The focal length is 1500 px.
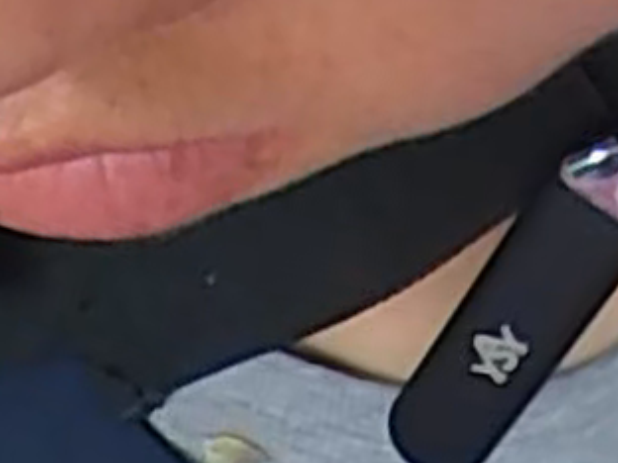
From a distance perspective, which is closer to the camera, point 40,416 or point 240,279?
point 240,279

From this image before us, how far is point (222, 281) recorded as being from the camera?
0.845 feet

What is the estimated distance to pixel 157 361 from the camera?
0.271 m

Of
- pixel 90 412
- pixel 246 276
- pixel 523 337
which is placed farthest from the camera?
pixel 90 412

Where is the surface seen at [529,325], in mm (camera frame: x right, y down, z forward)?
(34, 15, 230)

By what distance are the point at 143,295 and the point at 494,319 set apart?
0.066m

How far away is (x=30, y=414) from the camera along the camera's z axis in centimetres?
29.0

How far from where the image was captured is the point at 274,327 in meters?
0.259

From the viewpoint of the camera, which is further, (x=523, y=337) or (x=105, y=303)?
(x=105, y=303)

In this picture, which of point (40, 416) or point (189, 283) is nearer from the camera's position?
point (189, 283)

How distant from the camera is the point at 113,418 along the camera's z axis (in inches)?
11.03

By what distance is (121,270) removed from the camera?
0.263 meters

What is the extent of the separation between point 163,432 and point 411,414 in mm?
55

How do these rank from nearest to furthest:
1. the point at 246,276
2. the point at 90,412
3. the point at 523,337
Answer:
1. the point at 523,337
2. the point at 246,276
3. the point at 90,412

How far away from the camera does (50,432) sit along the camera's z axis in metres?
0.289

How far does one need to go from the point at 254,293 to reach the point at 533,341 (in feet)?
0.170

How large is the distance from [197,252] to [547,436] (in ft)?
0.227

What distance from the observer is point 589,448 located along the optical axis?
0.851 ft

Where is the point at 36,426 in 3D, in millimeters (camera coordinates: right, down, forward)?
(-52, 38, 291)

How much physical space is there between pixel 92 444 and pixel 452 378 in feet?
0.267

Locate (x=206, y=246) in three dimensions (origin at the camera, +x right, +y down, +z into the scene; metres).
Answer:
(-0.017, 0.003, 0.256)

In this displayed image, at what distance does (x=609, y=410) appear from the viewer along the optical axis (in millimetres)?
255

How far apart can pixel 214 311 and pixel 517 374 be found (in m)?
0.056
